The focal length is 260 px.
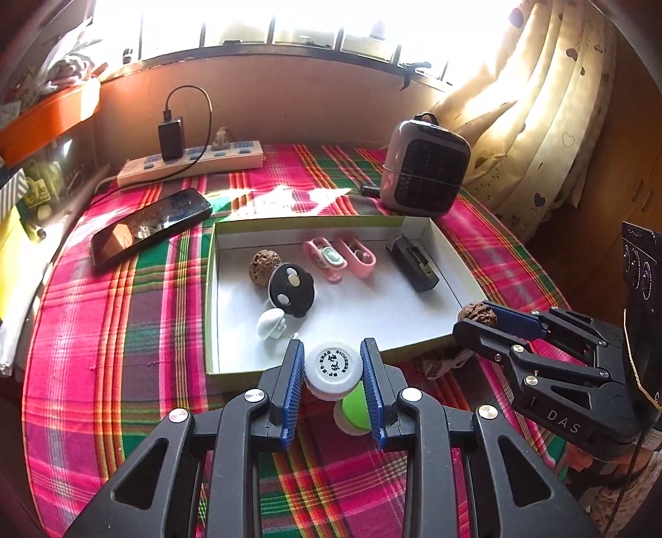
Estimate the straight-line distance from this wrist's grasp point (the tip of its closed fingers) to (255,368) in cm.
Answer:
7.2

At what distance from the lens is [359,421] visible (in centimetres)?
13.3

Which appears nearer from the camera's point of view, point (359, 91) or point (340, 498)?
point (340, 498)

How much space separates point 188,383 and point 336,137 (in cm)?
54.8

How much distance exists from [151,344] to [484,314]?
249 mm

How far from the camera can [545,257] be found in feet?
2.545

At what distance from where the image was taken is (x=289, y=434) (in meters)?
0.069

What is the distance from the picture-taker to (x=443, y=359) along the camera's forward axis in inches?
7.43

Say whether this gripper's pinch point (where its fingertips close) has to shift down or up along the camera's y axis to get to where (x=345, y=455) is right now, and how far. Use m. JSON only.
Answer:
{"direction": "down", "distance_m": 0.081}

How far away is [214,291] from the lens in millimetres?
193

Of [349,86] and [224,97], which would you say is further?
[349,86]

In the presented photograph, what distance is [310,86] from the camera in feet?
1.346

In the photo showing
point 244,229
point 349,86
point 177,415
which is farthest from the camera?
point 349,86

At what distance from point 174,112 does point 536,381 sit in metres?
0.631

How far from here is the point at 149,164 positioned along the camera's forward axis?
0.978ft

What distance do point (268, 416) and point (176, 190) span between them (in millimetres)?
361

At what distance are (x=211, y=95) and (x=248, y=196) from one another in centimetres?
29.5

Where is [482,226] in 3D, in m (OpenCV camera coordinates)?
(0.268, -0.096, 0.387)

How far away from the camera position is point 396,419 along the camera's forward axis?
0.233 ft

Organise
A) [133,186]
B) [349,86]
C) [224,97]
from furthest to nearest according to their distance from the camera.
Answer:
[349,86] > [224,97] > [133,186]

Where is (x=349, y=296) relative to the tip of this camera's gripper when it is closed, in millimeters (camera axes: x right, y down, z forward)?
(17, -21, 99)

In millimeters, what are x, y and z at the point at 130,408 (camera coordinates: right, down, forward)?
(-147, 93, 126)

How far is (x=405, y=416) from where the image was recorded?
0.236 feet

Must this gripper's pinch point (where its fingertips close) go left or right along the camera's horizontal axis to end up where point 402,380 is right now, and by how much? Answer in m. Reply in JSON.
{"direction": "right", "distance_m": 0.027}

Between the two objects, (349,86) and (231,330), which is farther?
(349,86)

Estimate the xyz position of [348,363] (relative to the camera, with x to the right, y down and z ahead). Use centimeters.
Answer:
(0.8, 3.6, 10.8)

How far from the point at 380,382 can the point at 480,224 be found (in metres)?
0.421
